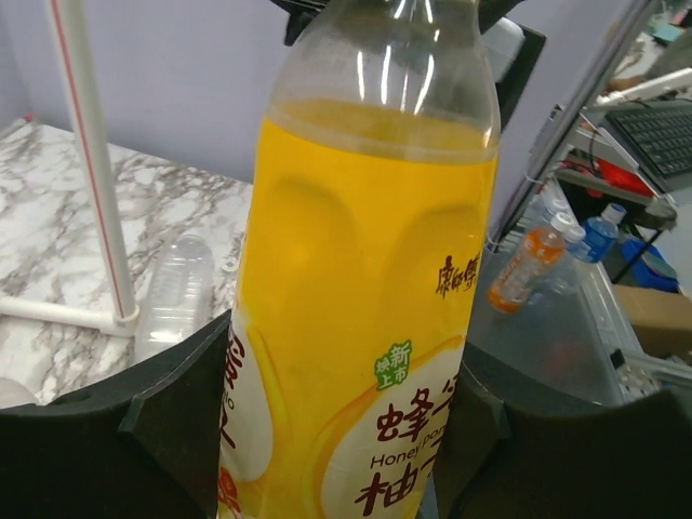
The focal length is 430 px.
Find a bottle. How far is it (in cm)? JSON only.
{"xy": [381, 132], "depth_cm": 7.4}
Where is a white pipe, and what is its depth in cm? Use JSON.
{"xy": [82, 85], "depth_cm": 33.9}
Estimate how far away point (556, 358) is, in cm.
76.5
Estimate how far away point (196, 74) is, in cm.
81.1
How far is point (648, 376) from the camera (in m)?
0.782
